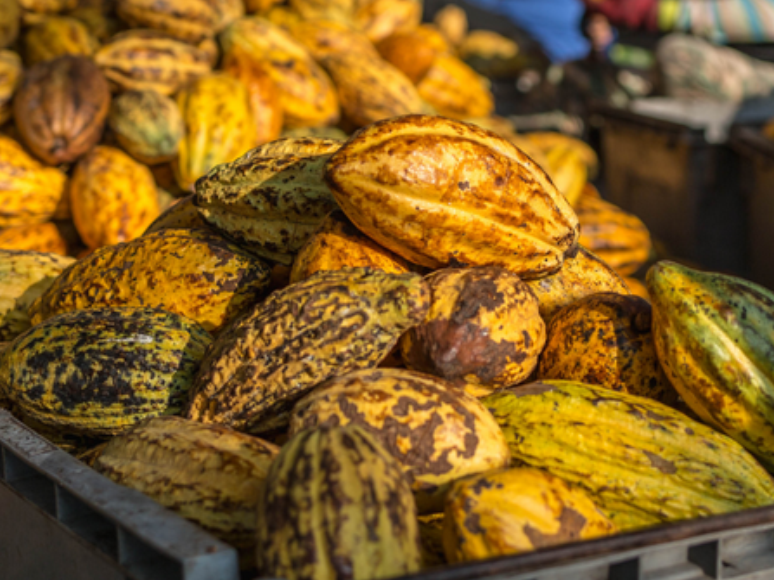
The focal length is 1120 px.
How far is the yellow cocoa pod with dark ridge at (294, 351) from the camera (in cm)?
165.0
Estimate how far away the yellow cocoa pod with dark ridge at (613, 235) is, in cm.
315.4
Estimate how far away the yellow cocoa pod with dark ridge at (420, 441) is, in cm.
150.4
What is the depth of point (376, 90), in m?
3.287
